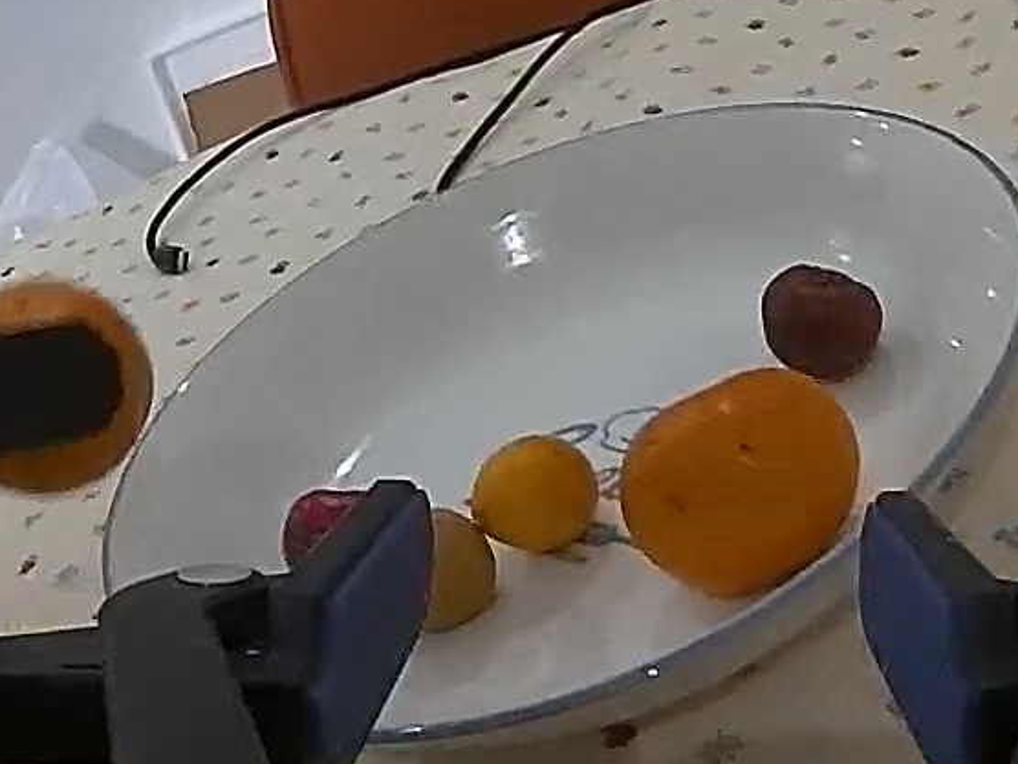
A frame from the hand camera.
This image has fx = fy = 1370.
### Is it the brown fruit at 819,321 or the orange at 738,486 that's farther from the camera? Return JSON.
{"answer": "brown fruit"}

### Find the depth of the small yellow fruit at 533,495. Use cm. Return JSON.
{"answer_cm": 27.5}

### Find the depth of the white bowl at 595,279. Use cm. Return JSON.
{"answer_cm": 36.1}

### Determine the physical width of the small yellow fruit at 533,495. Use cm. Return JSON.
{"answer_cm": 2.5}

